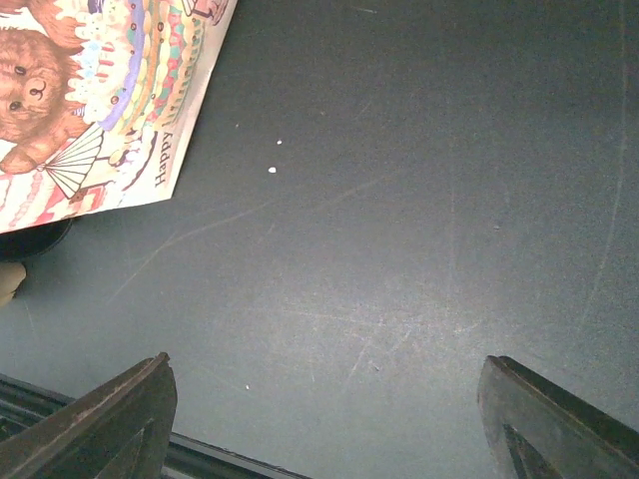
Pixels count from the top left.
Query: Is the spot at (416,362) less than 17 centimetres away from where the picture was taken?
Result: No.
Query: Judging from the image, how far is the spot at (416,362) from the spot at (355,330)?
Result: 4.0 centimetres.
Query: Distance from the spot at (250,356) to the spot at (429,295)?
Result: 14.0 centimetres.
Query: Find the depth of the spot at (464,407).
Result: 22.3 centimetres.
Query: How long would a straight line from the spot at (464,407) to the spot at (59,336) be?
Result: 37.4 centimetres.
